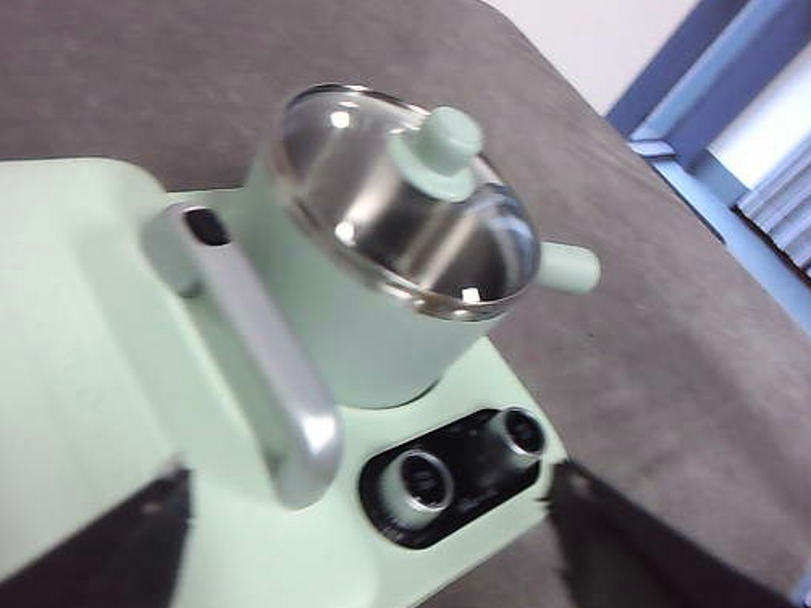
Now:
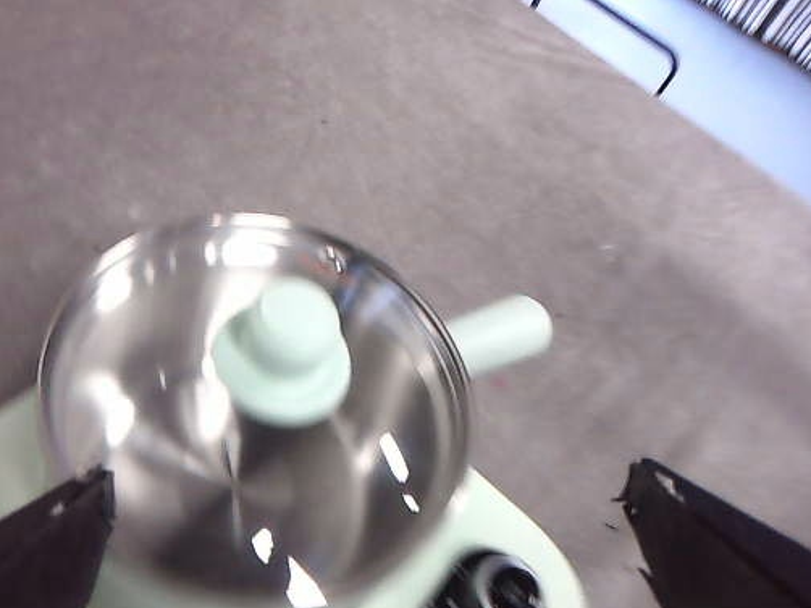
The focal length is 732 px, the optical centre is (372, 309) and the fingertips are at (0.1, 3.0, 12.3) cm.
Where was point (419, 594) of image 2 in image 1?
[450, 412]
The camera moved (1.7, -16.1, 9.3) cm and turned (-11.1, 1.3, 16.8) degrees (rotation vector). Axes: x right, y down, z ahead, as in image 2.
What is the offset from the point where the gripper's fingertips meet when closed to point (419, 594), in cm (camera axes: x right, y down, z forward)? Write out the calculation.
Match in image 1: (450, 412)
Lens distortion: small
Corrected for the turn = (450, 412) rotated by (11.1, -1.3, -16.8) degrees = (439, 247)
Shift in y = 247 - 594 = -347 px
Pixels from centre = 247 - 309 = -62 px
Depth = (focal length × move down - pixels from centre × move ahead) / shift = (732 × (-16.1) - (-62) × 9.3) / (-347) = (-11785.2 - (-576.6)) / (-347) = -11208.6 / (-347) = 32.3 cm
Right of the camera = (x - centre x) × depth / focal length = (419 - 372) × 32.3 / 732 = 2.1 cm
Down from the camera = (y - centre y) × depth / focal length = (594 - 309) × 32.3 / 732 = 12.6 cm
From the fingertips = (right, down, depth) - fingertips = (2.1, 12.6, 32.3) - (0.1, 3.0, 12.3) = (2.0, 9.6, 20.0) cm
Between the fingers? no
